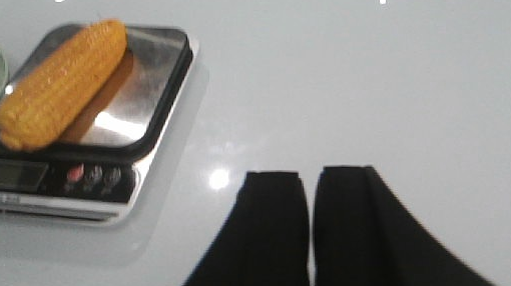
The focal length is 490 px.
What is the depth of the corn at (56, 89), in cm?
38.2
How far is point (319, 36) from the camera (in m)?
0.500
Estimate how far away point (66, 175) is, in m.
0.366
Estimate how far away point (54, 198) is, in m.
0.353
